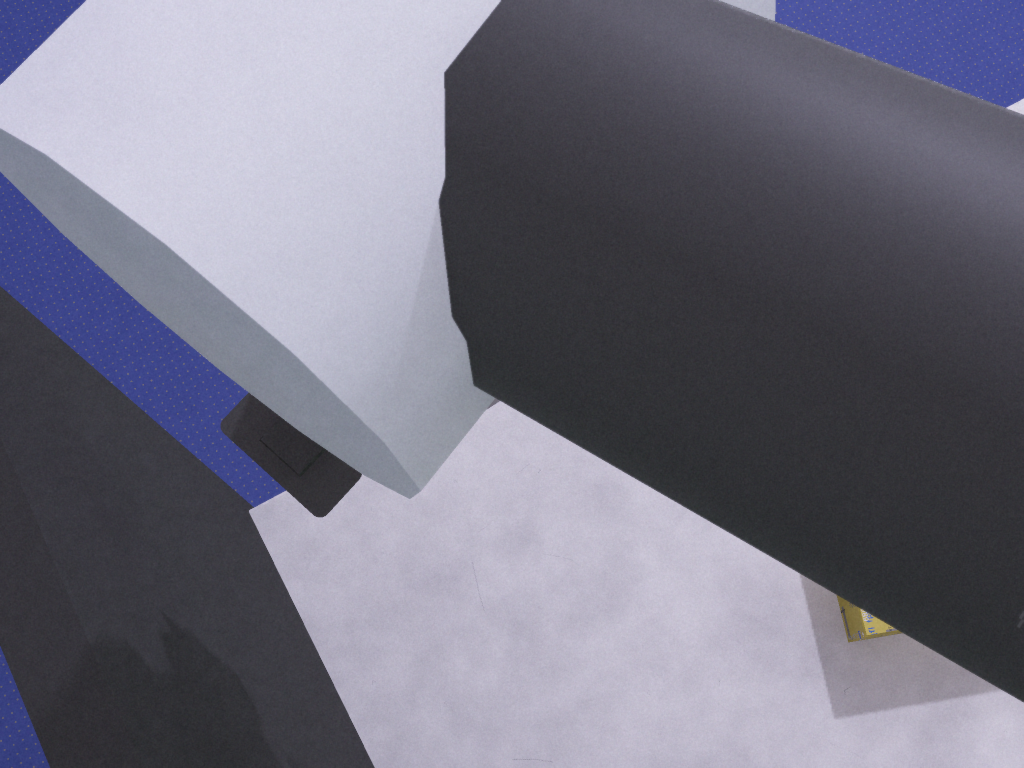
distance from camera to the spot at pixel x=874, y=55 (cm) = 152.1
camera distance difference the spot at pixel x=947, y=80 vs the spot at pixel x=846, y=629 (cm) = 81.6
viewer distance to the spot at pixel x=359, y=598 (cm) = 70.5
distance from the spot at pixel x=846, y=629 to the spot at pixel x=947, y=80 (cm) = 105.1
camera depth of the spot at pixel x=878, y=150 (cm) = 14.8
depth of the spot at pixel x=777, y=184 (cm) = 14.9
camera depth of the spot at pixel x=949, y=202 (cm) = 14.3
